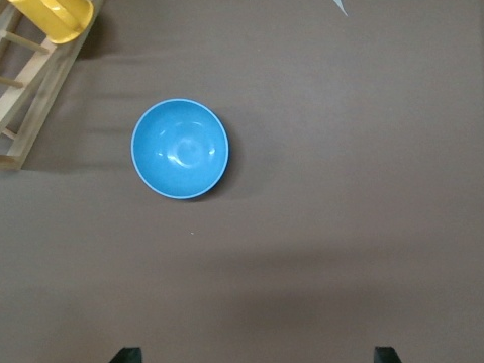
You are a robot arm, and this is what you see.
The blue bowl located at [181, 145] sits 574 millimeters from the camera.
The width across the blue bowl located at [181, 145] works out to 133 millimeters.
